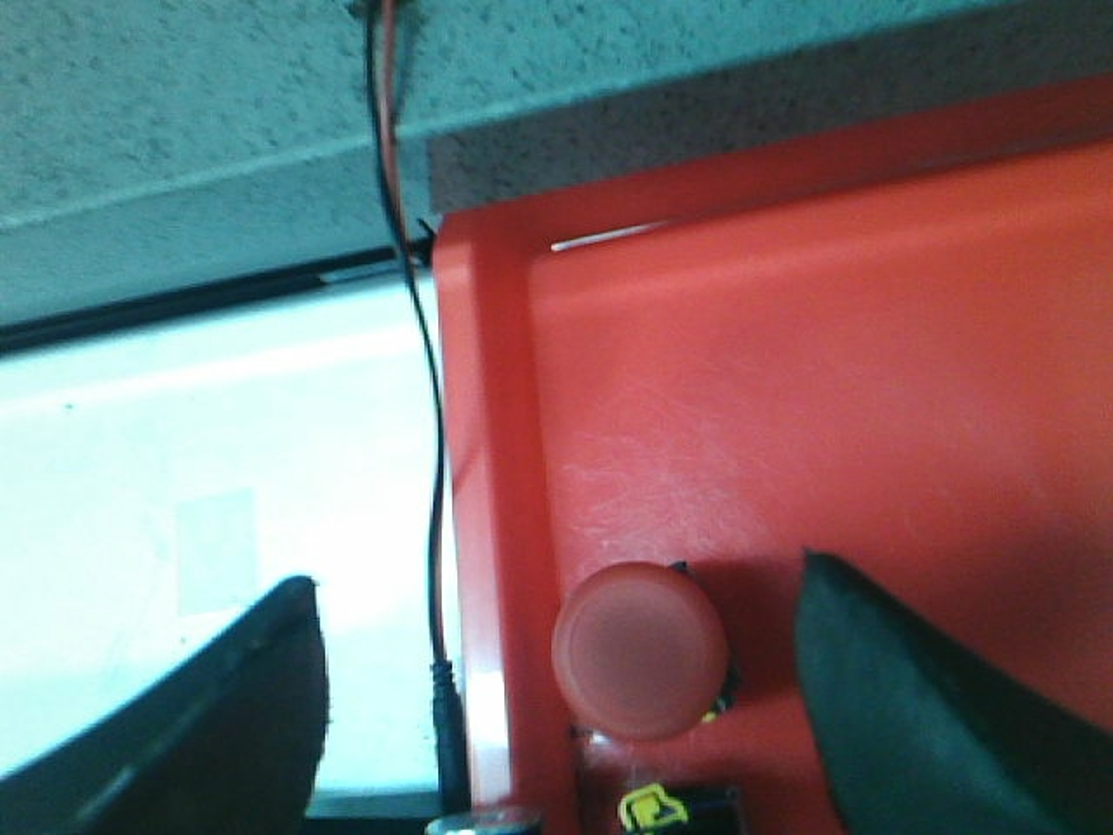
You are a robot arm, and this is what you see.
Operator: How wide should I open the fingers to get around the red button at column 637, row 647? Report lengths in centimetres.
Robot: 3.9 centimetres
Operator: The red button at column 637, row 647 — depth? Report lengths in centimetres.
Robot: 18.7 centimetres
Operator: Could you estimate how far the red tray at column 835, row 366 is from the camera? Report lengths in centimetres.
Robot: 26.4 centimetres
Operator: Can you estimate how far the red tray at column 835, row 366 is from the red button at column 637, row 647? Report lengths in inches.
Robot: 4.8 inches
